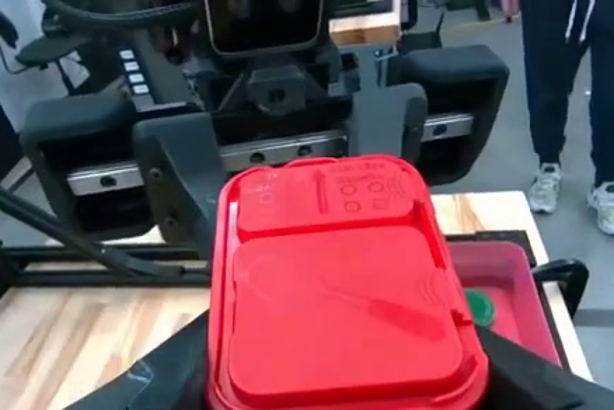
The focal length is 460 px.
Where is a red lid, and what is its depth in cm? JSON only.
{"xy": [348, 362], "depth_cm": 7.1}
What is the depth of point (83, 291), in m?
0.672
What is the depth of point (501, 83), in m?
0.181
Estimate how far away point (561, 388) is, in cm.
6.6
